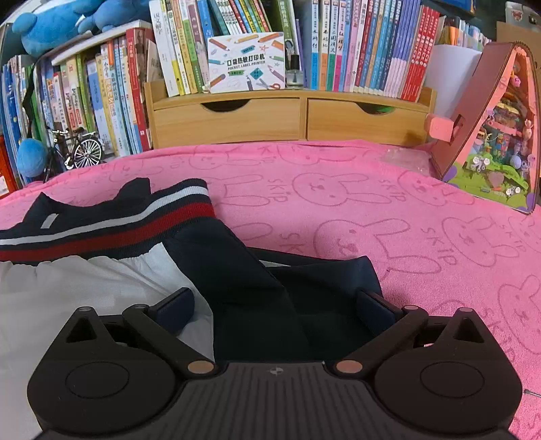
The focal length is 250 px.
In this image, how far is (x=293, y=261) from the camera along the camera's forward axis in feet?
0.59

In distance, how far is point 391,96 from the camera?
38.6cm

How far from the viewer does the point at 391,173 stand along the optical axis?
1.000 ft

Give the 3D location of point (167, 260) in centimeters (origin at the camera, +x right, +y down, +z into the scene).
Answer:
(-6.6, 1.7, 14.5)

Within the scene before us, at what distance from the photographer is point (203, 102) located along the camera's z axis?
1.102ft

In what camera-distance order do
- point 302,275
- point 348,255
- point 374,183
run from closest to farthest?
point 302,275, point 348,255, point 374,183

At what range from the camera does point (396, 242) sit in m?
0.20

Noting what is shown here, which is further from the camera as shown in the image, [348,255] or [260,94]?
[260,94]

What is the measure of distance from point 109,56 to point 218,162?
29.3 cm

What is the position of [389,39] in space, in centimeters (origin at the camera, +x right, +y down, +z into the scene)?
(19.7, -33.7, 31.7)

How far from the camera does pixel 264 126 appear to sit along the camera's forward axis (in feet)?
1.20

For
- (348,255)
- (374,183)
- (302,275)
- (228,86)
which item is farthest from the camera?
(228,86)

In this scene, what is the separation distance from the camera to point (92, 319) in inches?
2.67

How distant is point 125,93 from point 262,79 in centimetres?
23.9

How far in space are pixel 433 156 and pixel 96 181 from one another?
512 millimetres

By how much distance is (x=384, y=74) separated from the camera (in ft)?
1.19

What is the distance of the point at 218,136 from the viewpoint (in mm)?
363

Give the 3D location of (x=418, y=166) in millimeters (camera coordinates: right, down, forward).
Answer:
(203, -96, 318)

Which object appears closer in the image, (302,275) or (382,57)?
(302,275)

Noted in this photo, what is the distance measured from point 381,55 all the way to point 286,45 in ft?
0.55

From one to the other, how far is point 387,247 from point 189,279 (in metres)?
0.15

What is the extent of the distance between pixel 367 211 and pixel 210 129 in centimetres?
26.0
